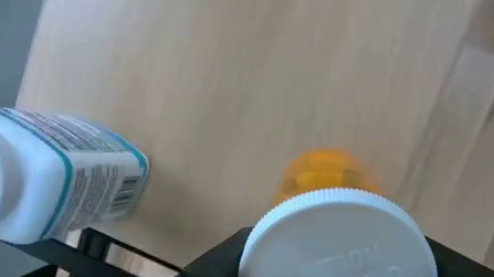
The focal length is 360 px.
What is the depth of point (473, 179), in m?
0.30
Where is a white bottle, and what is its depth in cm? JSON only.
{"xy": [46, 176], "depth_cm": 12.2}
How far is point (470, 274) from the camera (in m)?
0.07
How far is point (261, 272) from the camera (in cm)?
8.3
